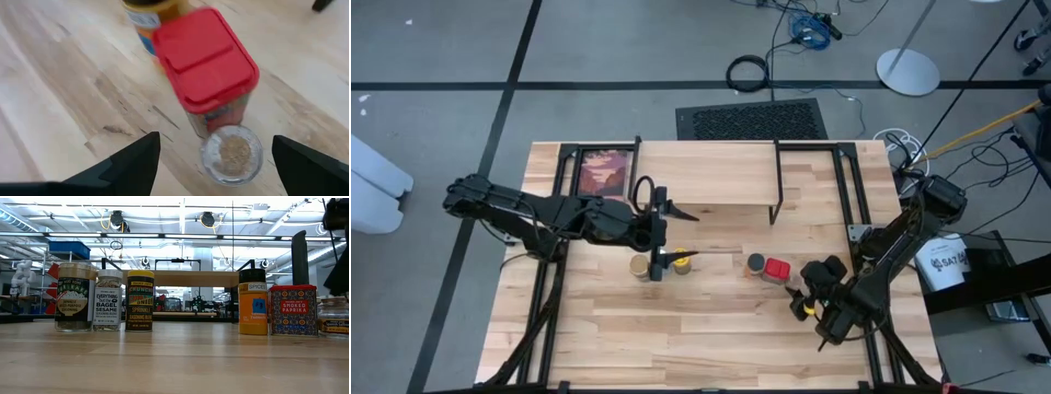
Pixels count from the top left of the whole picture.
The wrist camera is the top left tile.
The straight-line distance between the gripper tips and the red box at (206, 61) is 5 centimeters.
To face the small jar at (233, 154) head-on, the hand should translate 1 centimeter to the right and 1 centimeter down.
